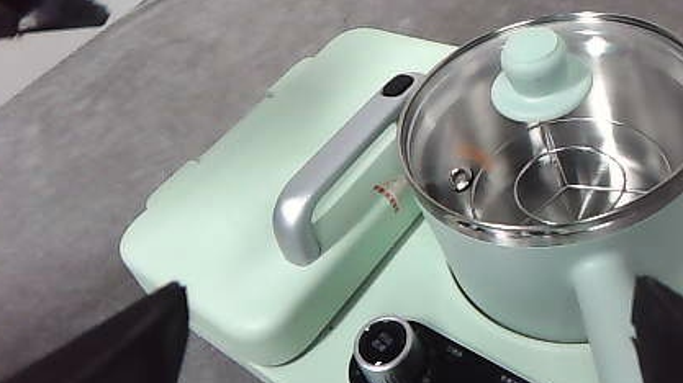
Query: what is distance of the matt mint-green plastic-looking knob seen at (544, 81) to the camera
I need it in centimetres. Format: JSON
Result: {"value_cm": 33.6}
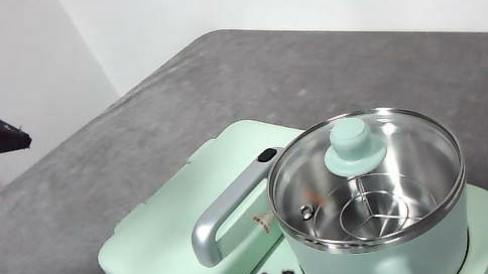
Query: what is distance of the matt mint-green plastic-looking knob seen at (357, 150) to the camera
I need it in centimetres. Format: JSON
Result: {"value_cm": 33.6}
